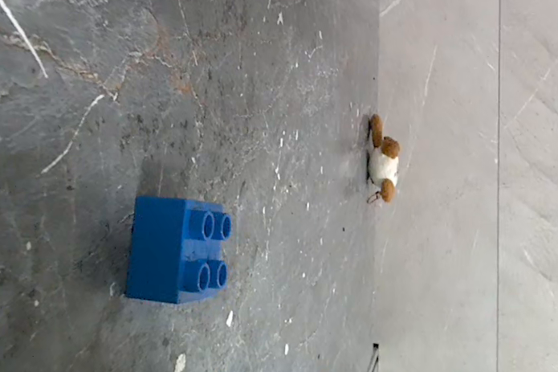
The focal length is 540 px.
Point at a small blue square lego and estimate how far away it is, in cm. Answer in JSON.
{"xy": [178, 272], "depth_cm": 17.4}
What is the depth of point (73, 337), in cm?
15.2
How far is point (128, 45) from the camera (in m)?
0.177
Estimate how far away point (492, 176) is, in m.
0.799
